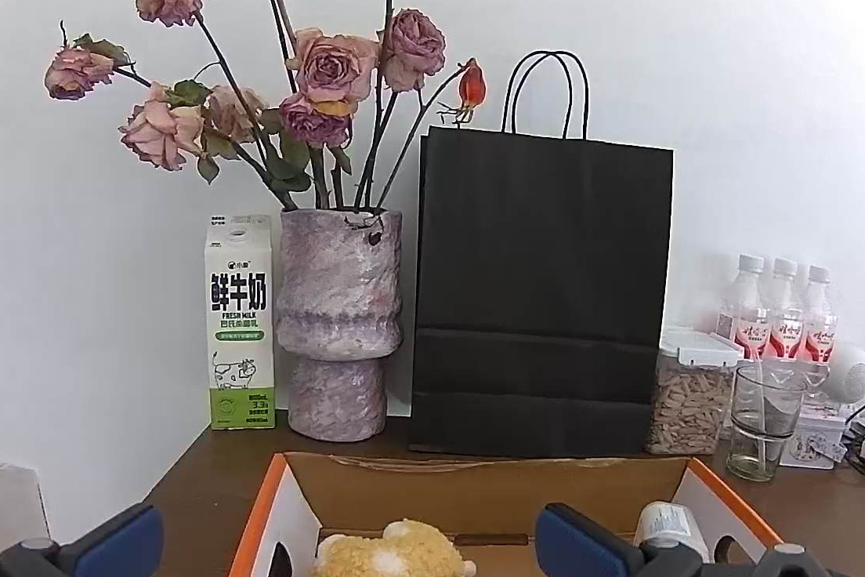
Question: If the camera panned right, would the white lid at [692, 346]'s distance from the centre of the view grow?
Answer: No

Question: If you cut the picture in two and binned the half with the milk carton at [239, 244], which half, left or right, did you bin?
Answer: Left

